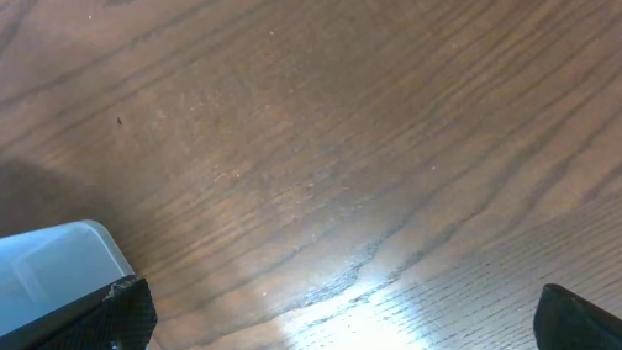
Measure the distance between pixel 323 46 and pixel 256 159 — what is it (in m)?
0.084

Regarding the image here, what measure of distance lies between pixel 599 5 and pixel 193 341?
13.25 inches

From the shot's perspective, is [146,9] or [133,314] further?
[146,9]

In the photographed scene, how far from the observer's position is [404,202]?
0.817 ft

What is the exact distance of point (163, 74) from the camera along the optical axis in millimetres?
267

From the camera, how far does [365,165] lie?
0.250 m

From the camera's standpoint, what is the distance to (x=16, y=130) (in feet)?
0.962

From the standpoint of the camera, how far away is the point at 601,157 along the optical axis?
0.733ft

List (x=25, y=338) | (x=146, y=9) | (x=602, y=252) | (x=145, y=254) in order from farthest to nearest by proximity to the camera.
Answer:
(x=145, y=254) → (x=146, y=9) → (x=602, y=252) → (x=25, y=338)

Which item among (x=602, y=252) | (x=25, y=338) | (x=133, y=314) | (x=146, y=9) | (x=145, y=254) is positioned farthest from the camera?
(x=145, y=254)

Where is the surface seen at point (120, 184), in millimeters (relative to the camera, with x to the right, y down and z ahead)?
(-130, 6, 284)

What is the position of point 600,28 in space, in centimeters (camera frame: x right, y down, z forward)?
(16.5, -8.3, 21.4)

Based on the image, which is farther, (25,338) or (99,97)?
(99,97)

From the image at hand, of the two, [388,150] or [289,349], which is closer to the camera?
[388,150]

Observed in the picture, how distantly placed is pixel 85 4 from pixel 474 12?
0.248m

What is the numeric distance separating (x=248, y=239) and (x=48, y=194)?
0.490ft

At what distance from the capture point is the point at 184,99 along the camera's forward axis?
0.874 ft

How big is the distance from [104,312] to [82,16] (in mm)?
256

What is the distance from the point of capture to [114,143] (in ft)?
0.921

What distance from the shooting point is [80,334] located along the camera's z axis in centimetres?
7.6

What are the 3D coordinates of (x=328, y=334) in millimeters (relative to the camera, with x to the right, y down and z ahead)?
(13, 108, 272)

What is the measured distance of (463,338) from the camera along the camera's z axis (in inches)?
10.03

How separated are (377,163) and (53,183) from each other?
0.228 m
